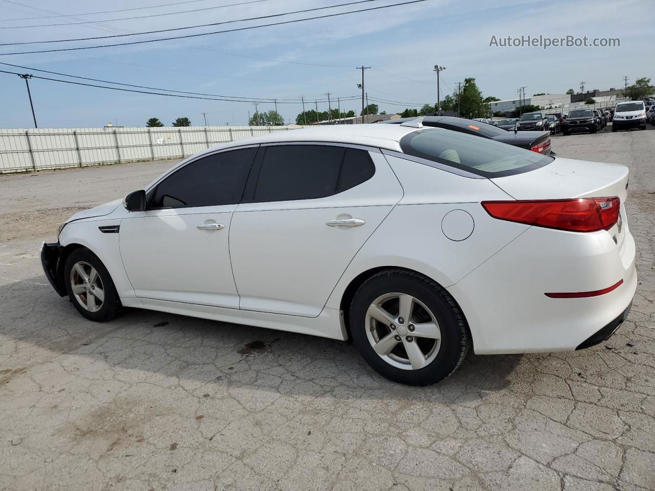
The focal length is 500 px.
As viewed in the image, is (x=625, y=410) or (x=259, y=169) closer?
(x=625, y=410)

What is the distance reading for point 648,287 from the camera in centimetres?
432

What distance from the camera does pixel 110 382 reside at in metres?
3.42

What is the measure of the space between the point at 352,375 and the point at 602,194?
6.03 ft

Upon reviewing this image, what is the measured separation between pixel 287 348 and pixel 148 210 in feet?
5.20

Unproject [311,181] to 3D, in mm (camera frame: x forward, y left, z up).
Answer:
(3311, 104, 429)

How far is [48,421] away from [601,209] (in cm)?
338

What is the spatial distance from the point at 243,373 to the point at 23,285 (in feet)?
13.1

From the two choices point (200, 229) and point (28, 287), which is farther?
point (28, 287)

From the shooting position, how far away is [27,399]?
3.29 metres

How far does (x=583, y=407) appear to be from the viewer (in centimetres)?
271

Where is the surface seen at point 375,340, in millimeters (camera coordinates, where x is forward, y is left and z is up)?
(3090, -301, -595)

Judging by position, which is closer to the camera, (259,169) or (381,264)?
(381,264)

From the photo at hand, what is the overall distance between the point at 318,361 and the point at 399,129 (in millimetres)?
1741

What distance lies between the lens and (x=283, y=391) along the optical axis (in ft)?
10.3

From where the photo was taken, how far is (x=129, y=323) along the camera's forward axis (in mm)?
4551

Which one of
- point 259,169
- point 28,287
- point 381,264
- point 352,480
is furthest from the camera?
point 28,287

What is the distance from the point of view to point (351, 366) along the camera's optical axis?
3.40 metres

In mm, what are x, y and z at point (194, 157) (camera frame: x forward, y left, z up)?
(3965, 1062, 706)

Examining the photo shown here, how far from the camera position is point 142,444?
2.71m

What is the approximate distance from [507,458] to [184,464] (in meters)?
1.60

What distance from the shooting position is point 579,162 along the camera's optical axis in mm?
3445

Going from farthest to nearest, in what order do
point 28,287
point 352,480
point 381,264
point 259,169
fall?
point 28,287 > point 259,169 > point 381,264 > point 352,480
